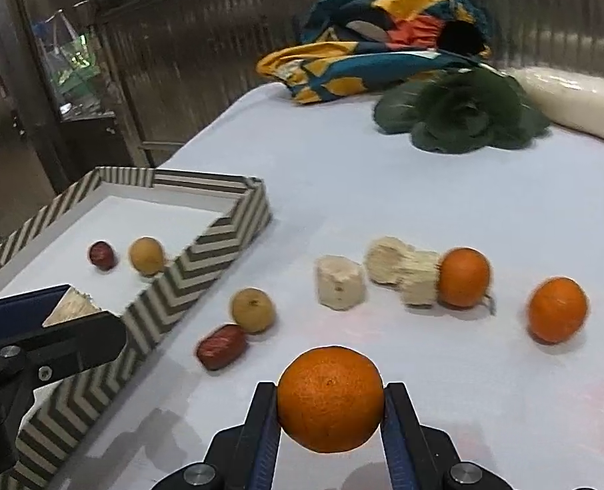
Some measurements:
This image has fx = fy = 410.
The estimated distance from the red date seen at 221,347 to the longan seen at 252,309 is 26 millimetres.
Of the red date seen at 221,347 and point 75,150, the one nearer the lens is the red date seen at 221,347.
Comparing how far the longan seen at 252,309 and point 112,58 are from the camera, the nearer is the longan seen at 252,309.
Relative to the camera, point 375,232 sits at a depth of 279 millimetres.
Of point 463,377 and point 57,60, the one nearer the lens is point 463,377.
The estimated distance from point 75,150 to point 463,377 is 1986 millimetres.
